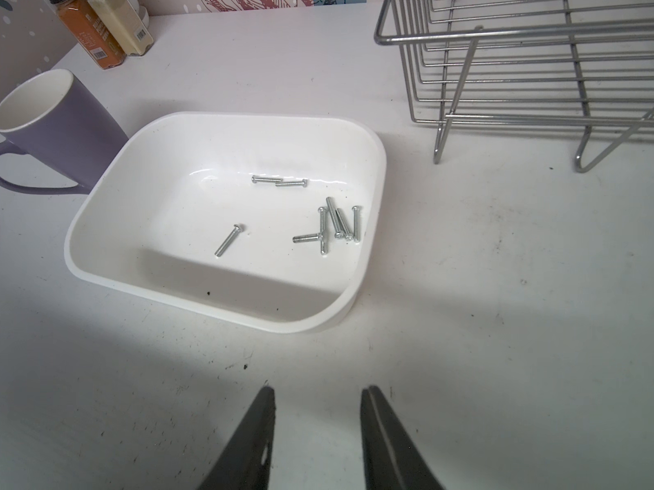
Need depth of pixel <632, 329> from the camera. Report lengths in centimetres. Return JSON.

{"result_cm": 18.7}

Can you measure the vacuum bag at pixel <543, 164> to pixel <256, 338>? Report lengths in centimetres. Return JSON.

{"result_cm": null}

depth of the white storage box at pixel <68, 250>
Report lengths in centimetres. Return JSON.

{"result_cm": 20.4}

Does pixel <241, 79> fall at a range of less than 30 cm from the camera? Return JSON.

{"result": false}

